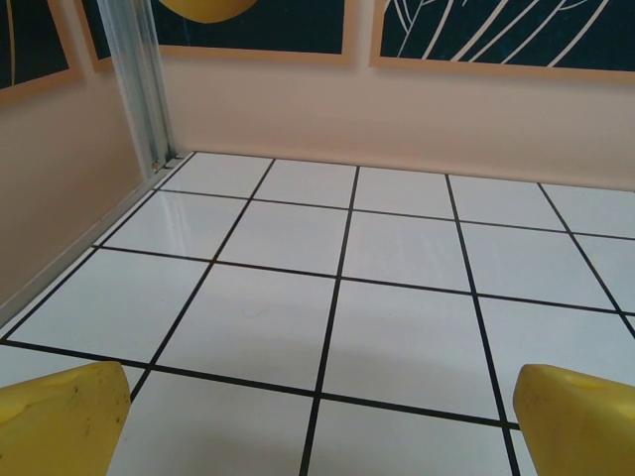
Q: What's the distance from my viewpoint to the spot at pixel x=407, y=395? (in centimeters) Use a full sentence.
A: From the lens, the spot at pixel x=407, y=395 is about 21.7 centimeters away.
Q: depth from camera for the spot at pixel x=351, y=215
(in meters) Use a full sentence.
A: From the viewpoint of this photo, the spot at pixel x=351, y=215 is 0.370 meters away.
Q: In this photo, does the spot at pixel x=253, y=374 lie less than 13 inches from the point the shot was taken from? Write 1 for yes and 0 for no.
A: 1
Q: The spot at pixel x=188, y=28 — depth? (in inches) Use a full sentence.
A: The spot at pixel x=188, y=28 has a depth from the camera of 17.3 inches.
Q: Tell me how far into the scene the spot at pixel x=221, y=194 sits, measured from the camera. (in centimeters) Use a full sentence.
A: From the viewpoint of this photo, the spot at pixel x=221, y=194 is 39.7 centimeters away.
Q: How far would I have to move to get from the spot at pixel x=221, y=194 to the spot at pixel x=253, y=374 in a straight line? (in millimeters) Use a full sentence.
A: The spot at pixel x=221, y=194 and the spot at pixel x=253, y=374 sit about 219 millimeters from each other.
